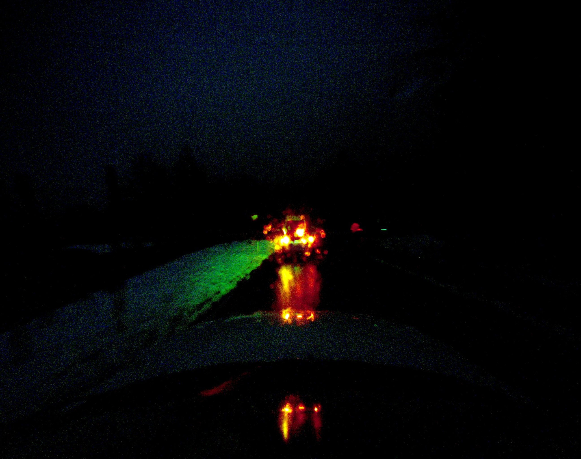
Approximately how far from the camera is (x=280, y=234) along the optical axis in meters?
11.1

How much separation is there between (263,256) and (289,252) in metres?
1.36

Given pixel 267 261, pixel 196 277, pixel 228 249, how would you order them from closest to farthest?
1. pixel 196 277
2. pixel 267 261
3. pixel 228 249

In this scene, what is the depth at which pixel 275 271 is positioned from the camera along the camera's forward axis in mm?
7692

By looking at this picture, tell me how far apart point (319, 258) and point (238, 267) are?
15.1 ft

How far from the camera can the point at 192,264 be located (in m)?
7.97

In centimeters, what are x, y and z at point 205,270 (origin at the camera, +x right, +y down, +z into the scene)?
(-282, 131, 690)

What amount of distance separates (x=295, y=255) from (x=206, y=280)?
5.94 meters

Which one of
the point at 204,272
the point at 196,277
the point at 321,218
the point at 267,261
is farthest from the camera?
the point at 321,218

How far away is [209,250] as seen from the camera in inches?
512

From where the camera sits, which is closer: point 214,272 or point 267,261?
point 214,272

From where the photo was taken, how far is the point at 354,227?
3071 cm

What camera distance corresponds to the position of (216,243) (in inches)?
662

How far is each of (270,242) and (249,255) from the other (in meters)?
8.88

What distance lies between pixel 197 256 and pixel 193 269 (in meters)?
3.23

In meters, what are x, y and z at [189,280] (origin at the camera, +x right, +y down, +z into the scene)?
(-2.72, 1.33, 5.63)

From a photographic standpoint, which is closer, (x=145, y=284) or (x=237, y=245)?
(x=145, y=284)

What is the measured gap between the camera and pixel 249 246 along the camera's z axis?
15186 millimetres

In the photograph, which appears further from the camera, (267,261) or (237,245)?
(237,245)

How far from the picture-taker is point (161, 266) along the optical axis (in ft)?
27.5

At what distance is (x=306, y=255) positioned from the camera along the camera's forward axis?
36.8ft

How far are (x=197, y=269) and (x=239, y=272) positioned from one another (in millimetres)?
1463

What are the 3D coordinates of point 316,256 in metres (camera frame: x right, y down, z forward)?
(1.15, 1.48, 11.36)
